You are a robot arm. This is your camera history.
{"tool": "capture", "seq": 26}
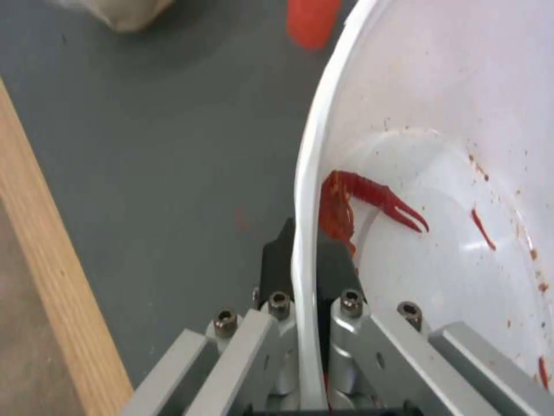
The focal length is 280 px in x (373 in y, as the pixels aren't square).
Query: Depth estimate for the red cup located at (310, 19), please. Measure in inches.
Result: Around 12.2 inches.
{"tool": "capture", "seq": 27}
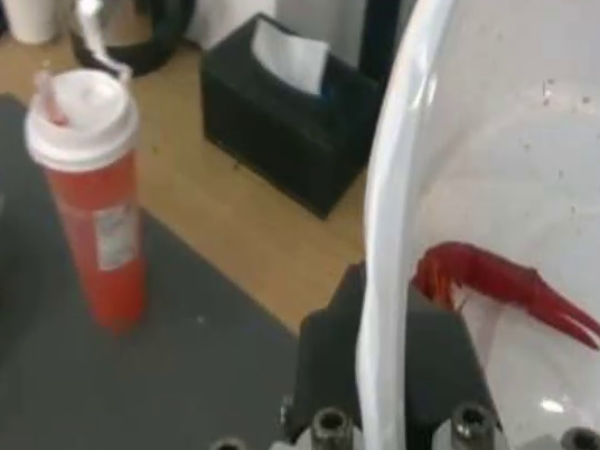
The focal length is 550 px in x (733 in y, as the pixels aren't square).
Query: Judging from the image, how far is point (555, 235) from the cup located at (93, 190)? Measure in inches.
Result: Around 15.0 inches.
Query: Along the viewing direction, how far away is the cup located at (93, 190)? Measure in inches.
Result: Around 18.2 inches.
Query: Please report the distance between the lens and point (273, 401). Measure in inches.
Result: Around 21.2 inches.
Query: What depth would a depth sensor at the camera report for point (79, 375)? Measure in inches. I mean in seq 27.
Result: Around 21.3 inches.
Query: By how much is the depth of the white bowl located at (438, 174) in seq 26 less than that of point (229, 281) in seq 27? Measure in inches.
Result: 16.9 inches.
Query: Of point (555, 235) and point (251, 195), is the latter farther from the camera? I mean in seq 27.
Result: Yes.
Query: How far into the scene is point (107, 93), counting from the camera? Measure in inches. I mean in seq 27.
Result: Around 18.8 inches.
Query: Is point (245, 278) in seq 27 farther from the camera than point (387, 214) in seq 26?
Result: Yes.
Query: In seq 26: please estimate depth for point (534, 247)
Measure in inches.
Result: Around 7.1 inches.
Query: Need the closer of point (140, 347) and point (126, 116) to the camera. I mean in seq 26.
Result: Point (140, 347).
